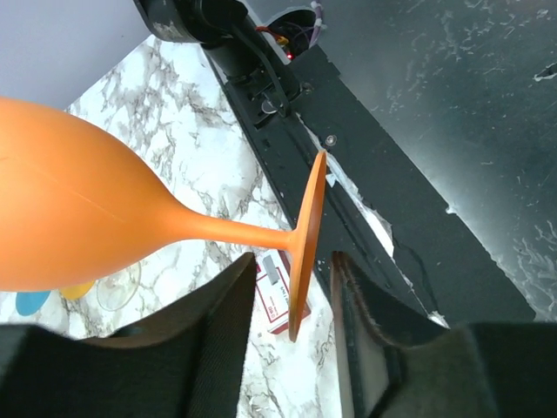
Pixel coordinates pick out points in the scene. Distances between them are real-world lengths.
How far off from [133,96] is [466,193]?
1.709 ft

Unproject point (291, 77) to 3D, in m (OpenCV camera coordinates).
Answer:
(0.017, -0.151, 0.436)

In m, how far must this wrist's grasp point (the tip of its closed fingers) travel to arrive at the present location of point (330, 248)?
0.19

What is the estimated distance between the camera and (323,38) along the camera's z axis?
1.461ft

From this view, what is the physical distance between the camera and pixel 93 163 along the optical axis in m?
0.14

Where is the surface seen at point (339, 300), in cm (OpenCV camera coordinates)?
(1.9, 2.8, 11.4)

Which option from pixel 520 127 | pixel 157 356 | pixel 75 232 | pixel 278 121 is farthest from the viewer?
pixel 278 121

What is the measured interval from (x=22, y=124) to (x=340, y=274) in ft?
0.41

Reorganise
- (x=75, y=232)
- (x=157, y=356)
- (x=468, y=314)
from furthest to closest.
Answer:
(x=468, y=314) > (x=75, y=232) > (x=157, y=356)

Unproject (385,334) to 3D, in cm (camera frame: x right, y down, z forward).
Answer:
(2.0, 2.3, 6.8)

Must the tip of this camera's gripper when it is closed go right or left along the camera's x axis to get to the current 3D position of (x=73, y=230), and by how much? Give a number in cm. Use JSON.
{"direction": "left", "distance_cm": 7.8}

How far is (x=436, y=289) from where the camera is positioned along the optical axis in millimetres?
275

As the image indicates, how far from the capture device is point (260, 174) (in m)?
0.41

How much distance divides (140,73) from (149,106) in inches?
3.54

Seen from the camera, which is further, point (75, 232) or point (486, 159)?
point (486, 159)

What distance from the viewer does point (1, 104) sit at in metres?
0.15

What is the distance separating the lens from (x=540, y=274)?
0.799 ft

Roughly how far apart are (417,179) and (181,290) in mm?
262

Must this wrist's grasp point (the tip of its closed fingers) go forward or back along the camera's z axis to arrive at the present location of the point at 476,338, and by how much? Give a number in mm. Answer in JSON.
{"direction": "back", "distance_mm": 118}

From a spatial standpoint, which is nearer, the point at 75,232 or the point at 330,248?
the point at 75,232

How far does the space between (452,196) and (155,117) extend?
42.9 centimetres

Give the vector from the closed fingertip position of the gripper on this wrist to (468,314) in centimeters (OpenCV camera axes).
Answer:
(13.0, 5.5, 10.8)

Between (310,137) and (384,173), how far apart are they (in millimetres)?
96

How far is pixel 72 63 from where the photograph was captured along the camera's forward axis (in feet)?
2.27

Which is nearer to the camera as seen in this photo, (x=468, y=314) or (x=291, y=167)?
(x=468, y=314)

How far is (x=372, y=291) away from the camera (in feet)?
0.32

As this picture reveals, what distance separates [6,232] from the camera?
0.13m
